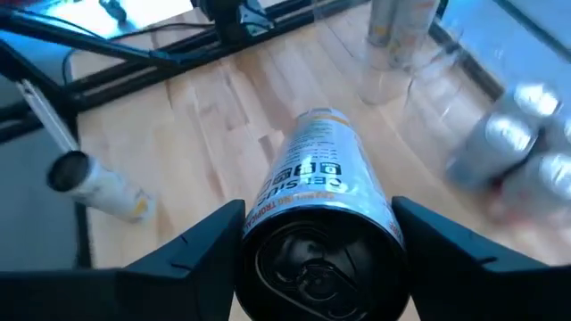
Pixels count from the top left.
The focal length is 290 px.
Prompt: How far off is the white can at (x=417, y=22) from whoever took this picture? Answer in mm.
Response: 451 mm

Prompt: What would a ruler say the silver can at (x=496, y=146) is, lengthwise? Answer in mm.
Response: 120 mm

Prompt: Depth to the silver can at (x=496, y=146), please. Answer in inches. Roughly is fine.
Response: 13 in

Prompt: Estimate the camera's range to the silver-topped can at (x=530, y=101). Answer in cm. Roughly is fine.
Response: 36 cm

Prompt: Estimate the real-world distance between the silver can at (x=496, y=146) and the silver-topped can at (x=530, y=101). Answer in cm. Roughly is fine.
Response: 8 cm

